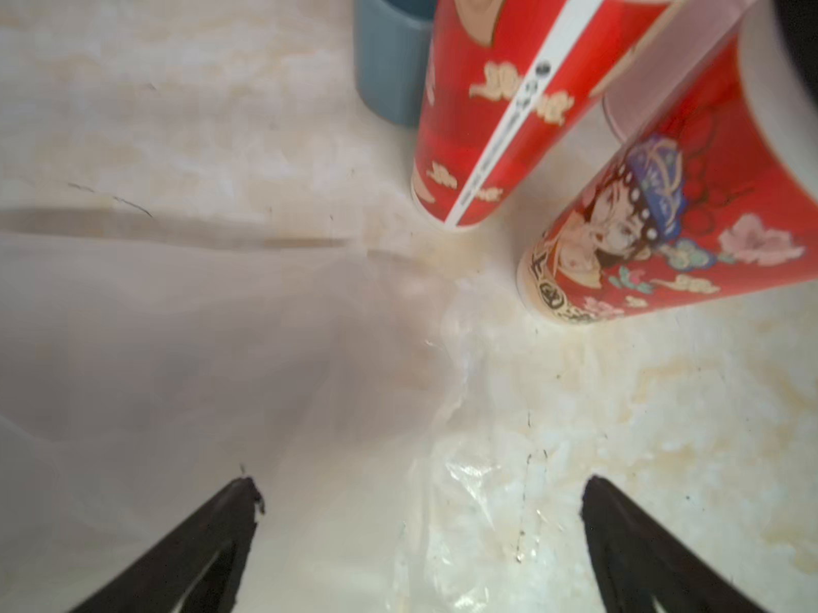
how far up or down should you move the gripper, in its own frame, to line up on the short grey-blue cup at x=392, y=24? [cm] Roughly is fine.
Shift 13 centimetres up.
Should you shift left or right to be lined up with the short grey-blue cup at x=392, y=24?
The answer is left.
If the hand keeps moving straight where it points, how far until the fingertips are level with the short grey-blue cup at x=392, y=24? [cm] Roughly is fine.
15 centimetres ahead.
